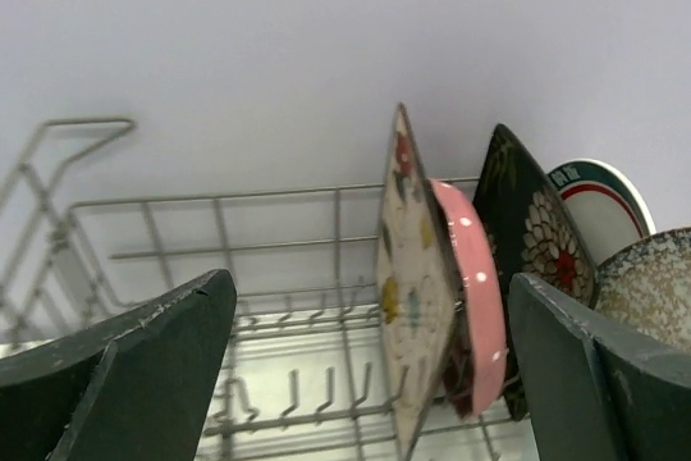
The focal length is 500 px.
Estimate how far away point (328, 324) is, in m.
0.53
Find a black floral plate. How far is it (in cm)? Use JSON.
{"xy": [534, 237], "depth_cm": 41.6}
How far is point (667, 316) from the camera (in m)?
0.33
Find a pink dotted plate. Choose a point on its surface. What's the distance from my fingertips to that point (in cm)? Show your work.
Where the fingertips would meet: pixel (368, 283), depth ≈ 14.9 cm
Pink dotted plate: pixel (477, 374), depth ≈ 32.5 cm
Ahead = object depth − fingertip depth = 32.5 − 14.9 = 17.6 cm
Right of the fingertips ≈ 6.4 cm
Down from the fingertips ≈ 7.9 cm
Straight-line distance = √(ahead² + right² + down²) = √(17.6² + 6.4² + 7.9²) = 20.3 cm
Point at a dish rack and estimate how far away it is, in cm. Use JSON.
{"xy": [298, 448], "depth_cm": 42.8}
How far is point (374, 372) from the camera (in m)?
0.48
